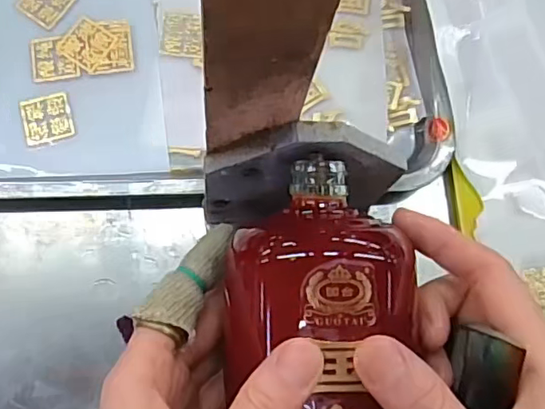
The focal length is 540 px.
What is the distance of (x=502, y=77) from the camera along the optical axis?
38.8 centimetres

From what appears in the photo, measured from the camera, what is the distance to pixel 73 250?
337 millimetres

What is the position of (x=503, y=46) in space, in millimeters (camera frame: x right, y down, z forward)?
(155, -107, 393)

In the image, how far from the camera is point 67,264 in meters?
0.33

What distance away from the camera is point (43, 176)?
0.34 metres

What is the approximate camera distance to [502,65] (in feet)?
1.28

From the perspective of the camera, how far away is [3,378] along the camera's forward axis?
0.31m

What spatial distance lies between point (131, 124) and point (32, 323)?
0.14 meters

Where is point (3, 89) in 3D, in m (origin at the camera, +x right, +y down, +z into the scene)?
(-0.184, -0.079, 0.351)

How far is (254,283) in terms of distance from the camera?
0.23 metres

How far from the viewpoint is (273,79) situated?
197 millimetres

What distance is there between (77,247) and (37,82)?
0.12 meters

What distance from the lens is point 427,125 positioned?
371 mm

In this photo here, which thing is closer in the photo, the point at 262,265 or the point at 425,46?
the point at 262,265

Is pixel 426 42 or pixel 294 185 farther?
pixel 426 42

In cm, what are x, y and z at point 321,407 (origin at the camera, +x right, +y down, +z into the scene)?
(1.7, 7.6, 20.9)

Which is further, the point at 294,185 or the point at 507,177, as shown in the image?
the point at 507,177

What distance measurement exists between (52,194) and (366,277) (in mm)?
208

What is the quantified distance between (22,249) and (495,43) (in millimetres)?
345

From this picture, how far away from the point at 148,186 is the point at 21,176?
8.4 centimetres

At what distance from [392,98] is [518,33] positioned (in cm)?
9.8
